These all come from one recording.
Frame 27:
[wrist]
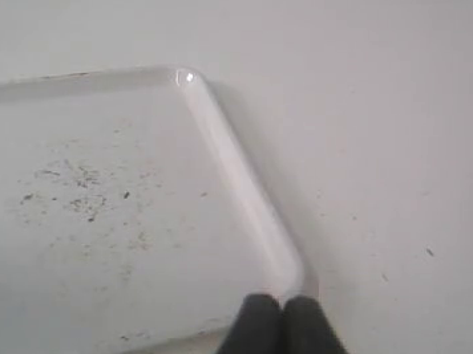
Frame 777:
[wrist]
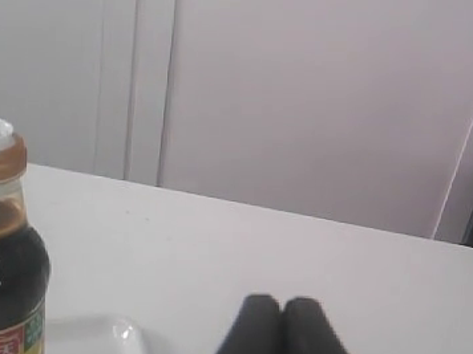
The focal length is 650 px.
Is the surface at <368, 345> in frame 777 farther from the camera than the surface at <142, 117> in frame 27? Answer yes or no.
Yes.
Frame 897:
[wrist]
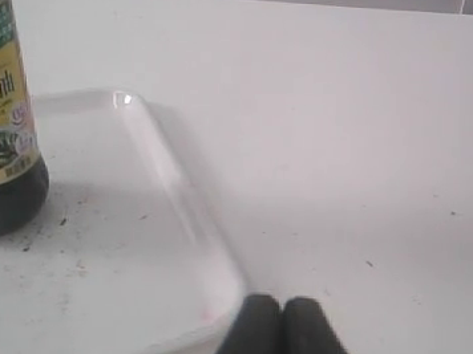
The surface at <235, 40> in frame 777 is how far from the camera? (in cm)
98.7 cm.
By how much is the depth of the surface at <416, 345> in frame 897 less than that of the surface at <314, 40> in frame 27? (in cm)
24.9 cm.
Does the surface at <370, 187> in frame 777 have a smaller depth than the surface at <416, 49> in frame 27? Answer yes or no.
No.
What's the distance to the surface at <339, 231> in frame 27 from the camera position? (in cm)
37.7 cm.
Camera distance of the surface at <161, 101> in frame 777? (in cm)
107.9 cm.
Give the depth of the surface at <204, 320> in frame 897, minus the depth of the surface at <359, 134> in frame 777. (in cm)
-65.7 cm.
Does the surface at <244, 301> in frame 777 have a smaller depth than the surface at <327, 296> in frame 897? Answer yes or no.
No.
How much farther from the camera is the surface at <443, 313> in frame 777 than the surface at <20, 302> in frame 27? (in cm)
29.8 cm.
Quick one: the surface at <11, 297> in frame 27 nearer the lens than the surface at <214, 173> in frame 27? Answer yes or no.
Yes.
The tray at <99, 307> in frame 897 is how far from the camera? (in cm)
34.5 cm.
